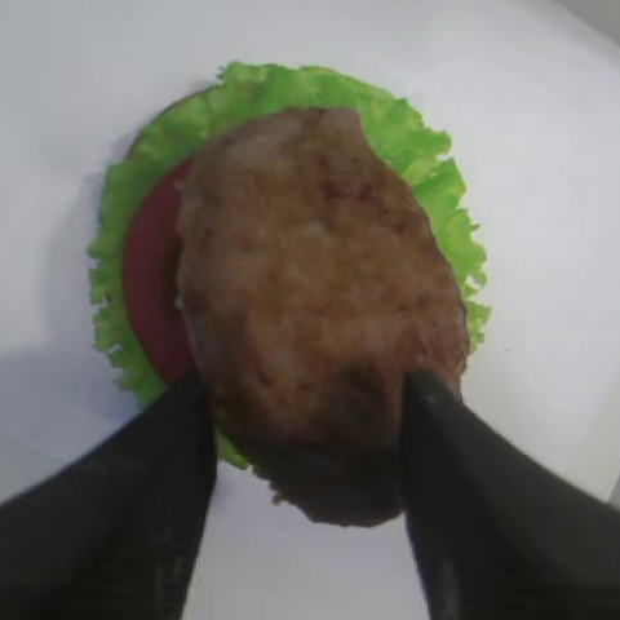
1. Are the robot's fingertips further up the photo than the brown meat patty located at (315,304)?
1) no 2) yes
1) no
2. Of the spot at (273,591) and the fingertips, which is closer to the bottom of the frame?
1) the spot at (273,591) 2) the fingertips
1) the spot at (273,591)
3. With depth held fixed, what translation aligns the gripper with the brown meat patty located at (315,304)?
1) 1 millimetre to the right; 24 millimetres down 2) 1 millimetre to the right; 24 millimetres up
2) 1 millimetre to the right; 24 millimetres up
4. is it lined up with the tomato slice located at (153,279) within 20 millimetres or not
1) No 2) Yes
1) No
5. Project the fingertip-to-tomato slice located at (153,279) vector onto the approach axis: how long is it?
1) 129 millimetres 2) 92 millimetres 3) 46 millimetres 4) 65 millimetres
3) 46 millimetres
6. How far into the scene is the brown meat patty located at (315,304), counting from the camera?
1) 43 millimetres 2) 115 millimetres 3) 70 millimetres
2) 115 millimetres
